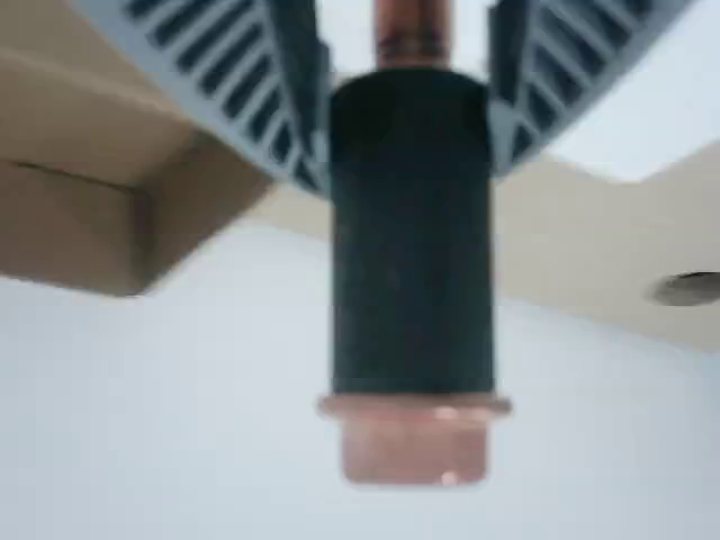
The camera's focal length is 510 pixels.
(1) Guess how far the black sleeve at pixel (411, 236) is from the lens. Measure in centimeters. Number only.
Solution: 9.7
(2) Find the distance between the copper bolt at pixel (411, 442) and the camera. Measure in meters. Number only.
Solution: 0.096
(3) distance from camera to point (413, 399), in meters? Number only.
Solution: 0.094
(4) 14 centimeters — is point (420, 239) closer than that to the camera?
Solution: yes
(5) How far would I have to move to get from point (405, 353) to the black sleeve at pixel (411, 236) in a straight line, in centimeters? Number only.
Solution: 2.2
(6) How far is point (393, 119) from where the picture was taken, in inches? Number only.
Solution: 3.9
